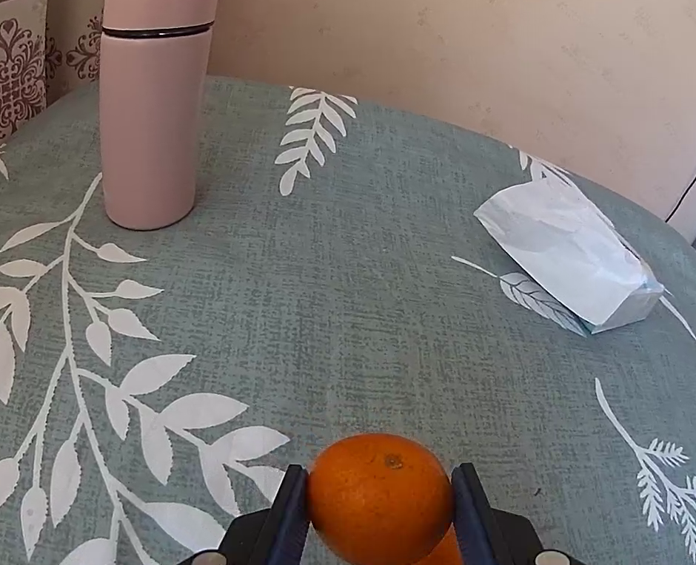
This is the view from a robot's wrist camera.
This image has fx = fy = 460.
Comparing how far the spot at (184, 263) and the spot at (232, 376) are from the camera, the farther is the spot at (184, 263).
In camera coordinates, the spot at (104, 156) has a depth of 24.9cm.
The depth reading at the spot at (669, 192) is 125.3cm.
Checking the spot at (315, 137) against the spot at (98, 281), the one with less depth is the spot at (98, 281).
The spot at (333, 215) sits 32.7cm from the camera.
